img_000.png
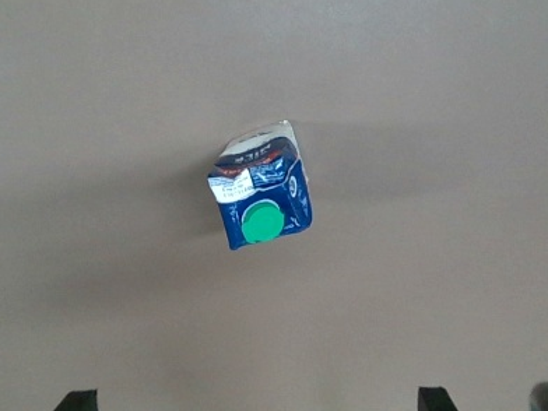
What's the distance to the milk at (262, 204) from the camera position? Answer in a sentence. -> The milk at (262, 204) is at a depth of 42.8 centimeters.
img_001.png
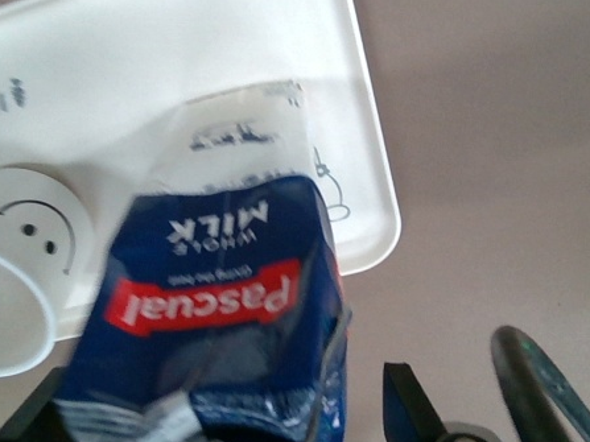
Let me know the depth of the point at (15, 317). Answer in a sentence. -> In this image, the depth of the point at (15, 317) is roughly 28.8 centimeters.
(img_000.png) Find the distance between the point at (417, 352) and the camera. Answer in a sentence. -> The camera sees the point at (417, 352) at a depth of 68.4 centimeters.
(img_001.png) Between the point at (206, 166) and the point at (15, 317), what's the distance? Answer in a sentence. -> The direct distance between the point at (206, 166) and the point at (15, 317) works out to 16.9 centimeters.
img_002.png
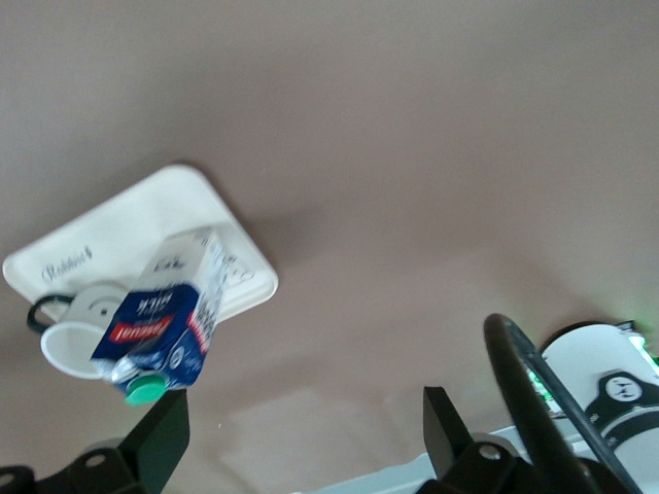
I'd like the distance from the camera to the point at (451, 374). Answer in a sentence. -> Looking through the camera, the point at (451, 374) is about 69.2 centimeters away.
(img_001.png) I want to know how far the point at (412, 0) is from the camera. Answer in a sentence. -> The distance from the camera to the point at (412, 0) is 26.5 centimeters.
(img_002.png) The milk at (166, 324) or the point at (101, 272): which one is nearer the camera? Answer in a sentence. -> Looking at the milk at (166, 324) and the point at (101, 272), what sits nearer the lens is the milk at (166, 324).
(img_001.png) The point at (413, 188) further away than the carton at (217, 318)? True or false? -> true
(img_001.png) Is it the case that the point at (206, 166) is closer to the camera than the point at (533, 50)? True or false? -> true
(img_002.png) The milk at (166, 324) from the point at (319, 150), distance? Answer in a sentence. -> The Euclidean distance from the milk at (166, 324) to the point at (319, 150) measures 24.7 centimeters.
